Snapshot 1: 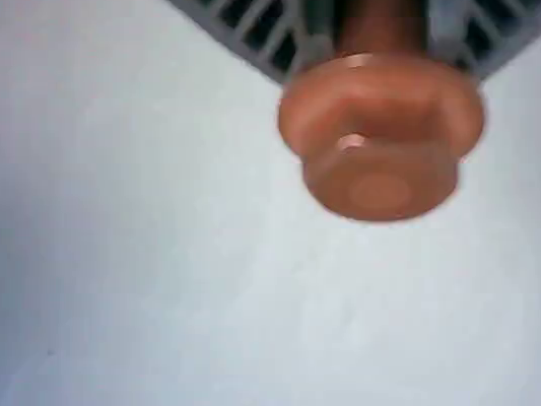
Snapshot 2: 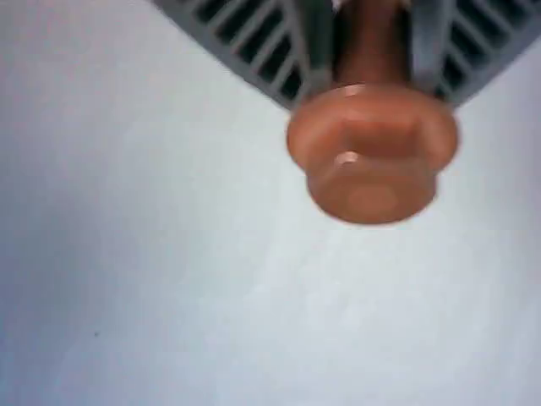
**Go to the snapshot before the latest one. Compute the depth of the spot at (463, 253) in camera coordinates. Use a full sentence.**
The estimated depth of the spot at (463, 253) from the camera is 24.6 cm.

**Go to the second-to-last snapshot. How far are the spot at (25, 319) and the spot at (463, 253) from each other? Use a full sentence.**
The spot at (25, 319) and the spot at (463, 253) sit about 22.8 cm from each other.

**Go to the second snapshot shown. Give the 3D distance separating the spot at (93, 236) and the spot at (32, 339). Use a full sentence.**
The Euclidean distance from the spot at (93, 236) to the spot at (32, 339) measures 7.2 cm.

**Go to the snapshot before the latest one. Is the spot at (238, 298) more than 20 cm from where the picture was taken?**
Yes

